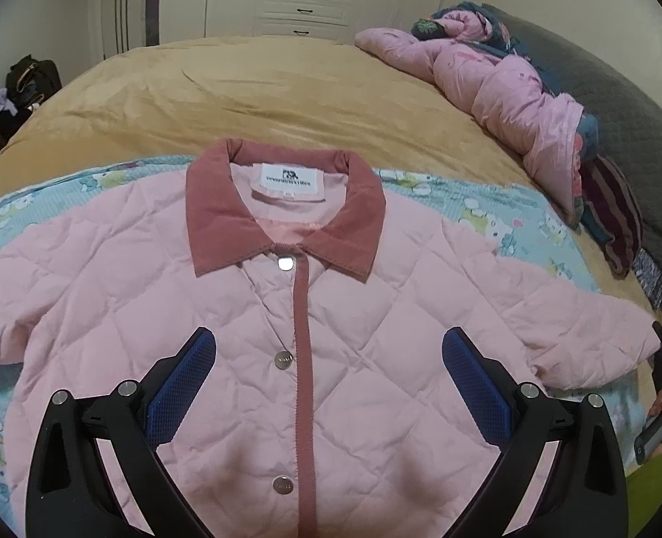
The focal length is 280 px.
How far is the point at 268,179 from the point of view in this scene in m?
0.31

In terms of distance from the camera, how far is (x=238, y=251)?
245mm

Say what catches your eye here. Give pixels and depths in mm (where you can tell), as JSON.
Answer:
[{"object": "dark bag", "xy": [31, 75]}, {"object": "striped garment", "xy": [616, 211]}, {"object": "grey headboard", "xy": [619, 99]}, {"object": "light-blue cartoon-print sheet", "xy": [499, 211], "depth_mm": 426}, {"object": "pink quilted jacket", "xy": [372, 328], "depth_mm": 235}, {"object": "crumpled pink quilt", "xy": [499, 85], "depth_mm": 559}]

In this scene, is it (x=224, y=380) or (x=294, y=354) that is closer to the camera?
(x=224, y=380)

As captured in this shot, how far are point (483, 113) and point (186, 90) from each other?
0.83 meters

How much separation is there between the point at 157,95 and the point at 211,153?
41.4 cm

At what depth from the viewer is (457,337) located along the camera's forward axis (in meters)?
0.10

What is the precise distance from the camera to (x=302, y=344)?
0.709 ft

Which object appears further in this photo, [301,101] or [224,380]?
[301,101]

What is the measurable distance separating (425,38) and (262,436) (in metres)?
1.47

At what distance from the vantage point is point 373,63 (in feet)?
3.09

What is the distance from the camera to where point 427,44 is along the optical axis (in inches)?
32.45

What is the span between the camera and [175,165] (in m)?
0.31

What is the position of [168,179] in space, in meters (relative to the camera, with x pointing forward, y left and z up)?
(0.270, 0.188, 0.102)

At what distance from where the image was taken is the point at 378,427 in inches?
7.28

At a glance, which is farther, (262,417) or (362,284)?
(362,284)

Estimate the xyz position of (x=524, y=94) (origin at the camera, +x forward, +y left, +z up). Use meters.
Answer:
(0.506, -0.536, 0.467)

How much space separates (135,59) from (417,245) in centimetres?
128.8
